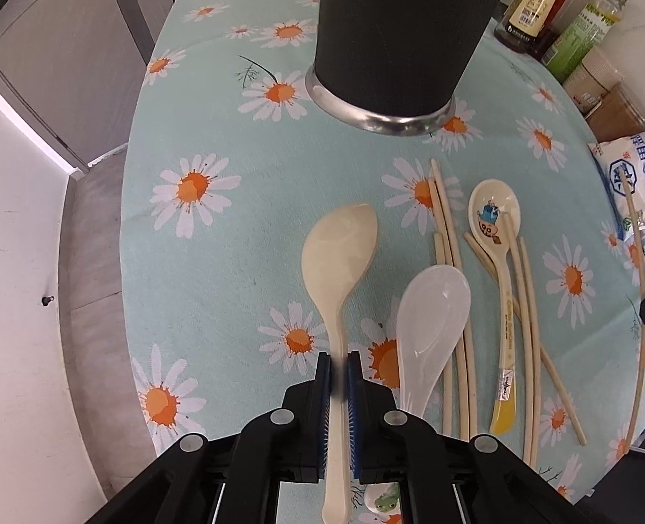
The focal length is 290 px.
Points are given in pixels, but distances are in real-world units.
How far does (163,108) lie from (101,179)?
149.1 cm

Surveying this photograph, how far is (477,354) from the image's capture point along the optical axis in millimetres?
145

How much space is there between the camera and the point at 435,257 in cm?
16.1

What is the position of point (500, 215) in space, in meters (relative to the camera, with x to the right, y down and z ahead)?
(0.115, -0.033, 0.165)

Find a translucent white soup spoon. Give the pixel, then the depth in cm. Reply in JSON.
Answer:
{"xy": [429, 317], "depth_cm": 12.8}

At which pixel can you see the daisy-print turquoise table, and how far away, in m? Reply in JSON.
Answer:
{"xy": [198, 256], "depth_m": 0.159}

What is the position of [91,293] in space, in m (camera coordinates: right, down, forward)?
(-1.068, 0.111, 1.027)

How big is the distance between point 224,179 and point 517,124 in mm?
249

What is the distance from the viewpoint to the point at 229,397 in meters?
0.137

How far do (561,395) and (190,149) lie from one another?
12.20 inches

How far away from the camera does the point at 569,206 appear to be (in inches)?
7.00

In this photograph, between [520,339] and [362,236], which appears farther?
[520,339]

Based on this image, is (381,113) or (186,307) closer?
(186,307)

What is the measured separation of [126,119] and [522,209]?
5.181 feet

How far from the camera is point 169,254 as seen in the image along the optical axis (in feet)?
0.521

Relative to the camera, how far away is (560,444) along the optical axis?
0.407ft

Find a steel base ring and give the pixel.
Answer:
[385, 123]

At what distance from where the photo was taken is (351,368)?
0.104 m

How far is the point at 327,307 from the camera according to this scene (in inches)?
4.56

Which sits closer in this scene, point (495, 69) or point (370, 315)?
point (370, 315)
